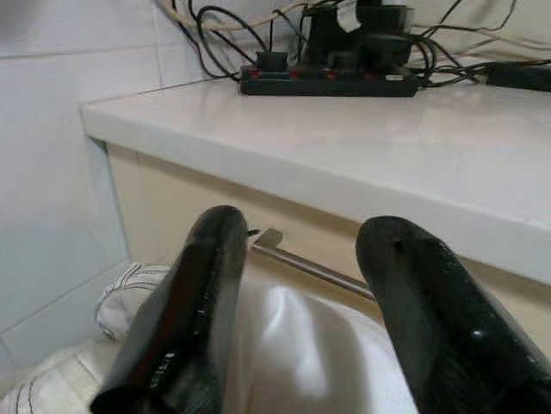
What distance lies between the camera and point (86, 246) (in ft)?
1.384

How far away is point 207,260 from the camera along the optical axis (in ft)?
0.229

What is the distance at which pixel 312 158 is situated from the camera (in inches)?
10.72

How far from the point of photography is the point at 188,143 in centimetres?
32.0

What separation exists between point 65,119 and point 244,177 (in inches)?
8.46

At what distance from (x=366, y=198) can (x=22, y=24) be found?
13.23 inches

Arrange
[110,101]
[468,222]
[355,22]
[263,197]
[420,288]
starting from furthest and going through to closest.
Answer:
[355,22] → [110,101] → [263,197] → [468,222] → [420,288]

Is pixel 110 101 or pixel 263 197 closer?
pixel 263 197

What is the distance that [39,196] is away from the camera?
363 mm

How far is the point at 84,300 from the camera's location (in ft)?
1.453

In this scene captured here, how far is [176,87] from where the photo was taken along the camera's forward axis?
19.11 inches

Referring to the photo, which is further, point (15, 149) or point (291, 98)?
point (291, 98)

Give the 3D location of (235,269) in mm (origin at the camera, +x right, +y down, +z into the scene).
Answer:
(-10, 16, 82)

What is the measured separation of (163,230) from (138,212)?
4.2cm

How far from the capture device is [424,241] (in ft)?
0.262

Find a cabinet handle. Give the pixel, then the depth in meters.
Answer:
(306,266), 0.285 meters

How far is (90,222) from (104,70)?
17.6cm

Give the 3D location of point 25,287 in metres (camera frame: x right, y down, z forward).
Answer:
(-0.273, 0.092, 0.379)
